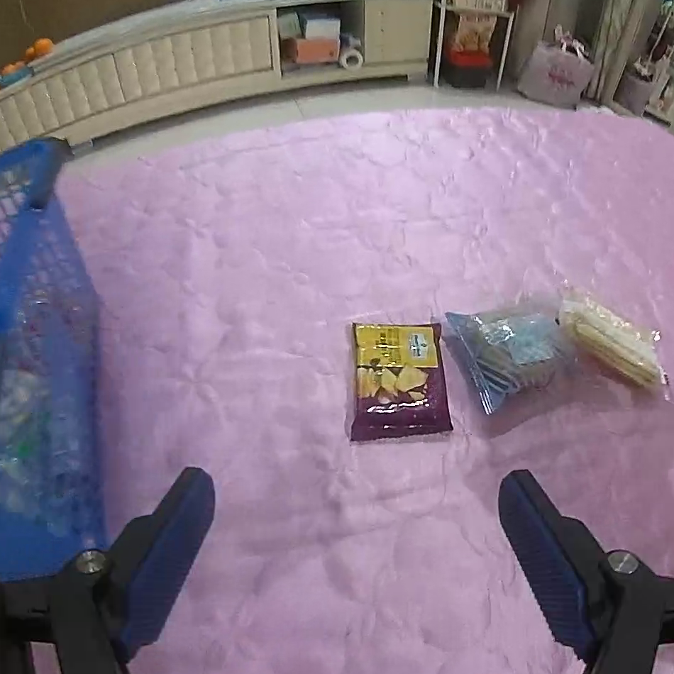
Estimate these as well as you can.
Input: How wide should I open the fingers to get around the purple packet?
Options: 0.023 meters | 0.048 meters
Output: 0.048 meters
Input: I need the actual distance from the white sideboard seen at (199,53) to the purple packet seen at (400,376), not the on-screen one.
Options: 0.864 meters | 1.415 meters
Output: 1.415 meters
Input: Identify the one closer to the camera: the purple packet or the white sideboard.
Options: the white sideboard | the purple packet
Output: the purple packet
